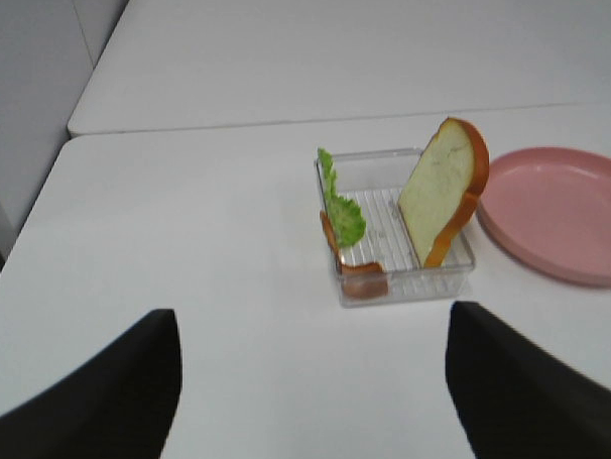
1. In this picture, how far from the camera is the surface at x=442, y=310? Use a full sentence.
Looking through the camera, the surface at x=442, y=310 is about 490 mm away.
2. How far into the scene is the surface at x=123, y=12, counting from the camera? Use a full sentence.
The surface at x=123, y=12 appears at a camera distance of 1045 mm.
3. Please tell me the depth of the surface at x=58, y=261 as seen from the camera. Use a full sentence.
The surface at x=58, y=261 sits 540 mm from the camera.
4. What distance separates the surface at x=109, y=430 from the camera? Use a full sentence.
The surface at x=109, y=430 has a depth from the camera of 83 mm.
5. Find the real distance, not the image one, between the surface at x=484, y=126 and the surface at x=337, y=207. Use a full sentence.
In the real scene, the surface at x=484, y=126 and the surface at x=337, y=207 are separated by 293 mm, point to point.
